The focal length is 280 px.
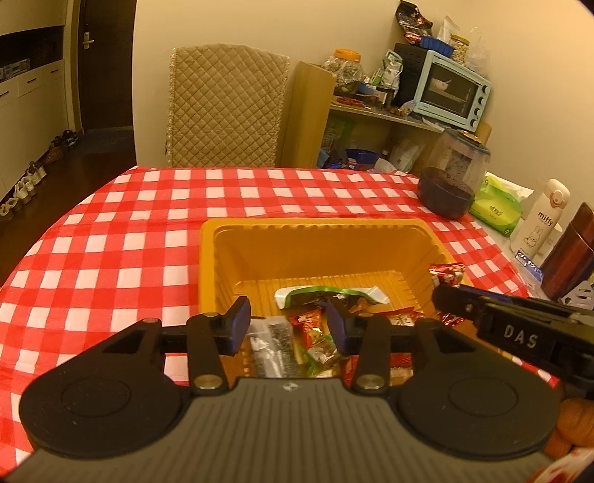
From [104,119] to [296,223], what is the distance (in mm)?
3076

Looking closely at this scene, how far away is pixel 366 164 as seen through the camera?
1202 millimetres

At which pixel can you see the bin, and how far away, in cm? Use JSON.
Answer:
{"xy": [208, 260], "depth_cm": 23.3}

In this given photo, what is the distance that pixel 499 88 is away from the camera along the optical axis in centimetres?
93.0

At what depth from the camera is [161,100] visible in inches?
41.24

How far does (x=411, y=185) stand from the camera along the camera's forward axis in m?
0.584

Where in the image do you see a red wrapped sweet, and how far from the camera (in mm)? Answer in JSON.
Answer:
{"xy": [308, 323], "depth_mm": 254}

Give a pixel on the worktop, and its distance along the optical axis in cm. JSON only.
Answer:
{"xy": [130, 223], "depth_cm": 33.6}

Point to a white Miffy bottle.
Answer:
(540,219)

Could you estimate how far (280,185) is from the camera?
1.568 feet

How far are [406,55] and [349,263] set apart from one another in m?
1.172

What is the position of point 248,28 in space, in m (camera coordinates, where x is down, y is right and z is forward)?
(-0.885, -0.174, 0.935)

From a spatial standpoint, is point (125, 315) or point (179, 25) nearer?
point (125, 315)

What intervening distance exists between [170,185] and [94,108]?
9.413 feet

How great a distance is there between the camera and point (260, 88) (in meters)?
0.935

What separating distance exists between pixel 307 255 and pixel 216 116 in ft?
2.764

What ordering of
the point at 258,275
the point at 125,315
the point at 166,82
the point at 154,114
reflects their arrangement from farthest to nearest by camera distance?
the point at 154,114, the point at 166,82, the point at 258,275, the point at 125,315

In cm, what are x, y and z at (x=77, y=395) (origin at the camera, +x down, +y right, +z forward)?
(3.8, -5.0, 4.2)

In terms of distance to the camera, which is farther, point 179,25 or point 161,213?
point 179,25

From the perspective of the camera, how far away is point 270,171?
50.6 cm

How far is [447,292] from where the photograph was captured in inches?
7.06
